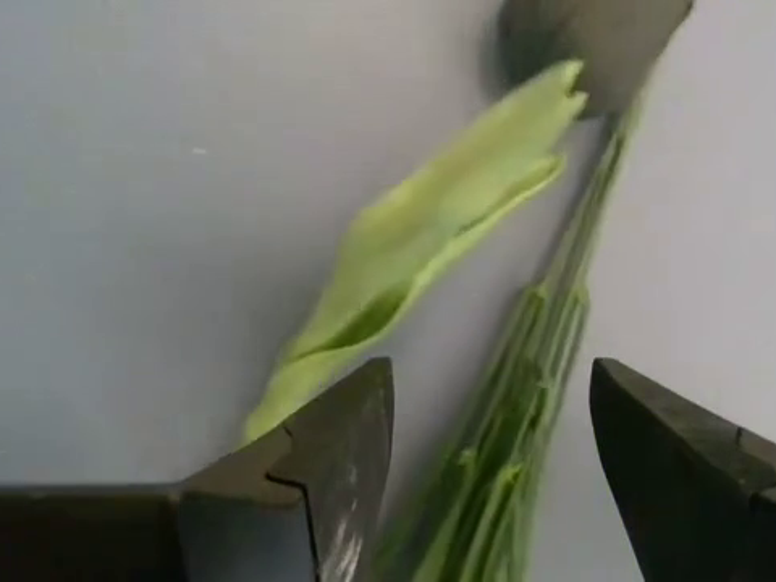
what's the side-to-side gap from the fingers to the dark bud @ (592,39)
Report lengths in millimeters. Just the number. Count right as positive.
+22
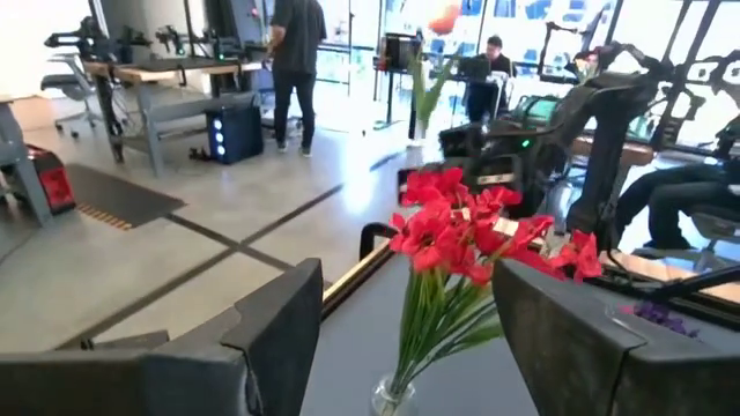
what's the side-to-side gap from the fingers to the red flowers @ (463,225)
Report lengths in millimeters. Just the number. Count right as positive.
+55
